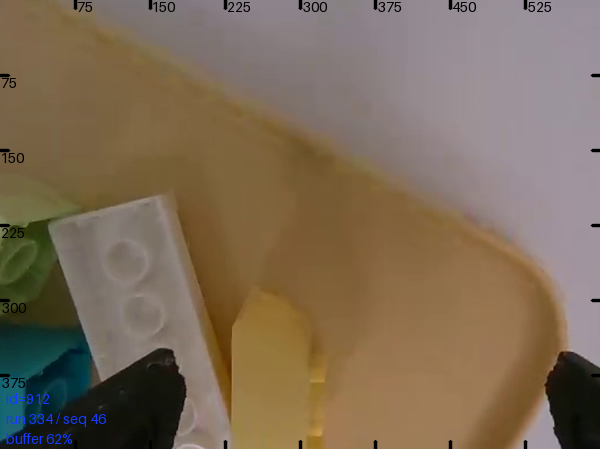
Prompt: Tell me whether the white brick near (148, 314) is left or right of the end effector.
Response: The side of the gripper that the white brick near (148, 314) is on is the left.

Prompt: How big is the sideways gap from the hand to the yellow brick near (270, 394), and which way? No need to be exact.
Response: Lining my fingers up with the yellow brick near (270, 394) takes a sideways move of 24 millimetres to the left.

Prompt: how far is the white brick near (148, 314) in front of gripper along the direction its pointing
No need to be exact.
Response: The forward distance from the fingertips along the gripper's pointing direction to the white brick near (148, 314) is 31 millimetres.

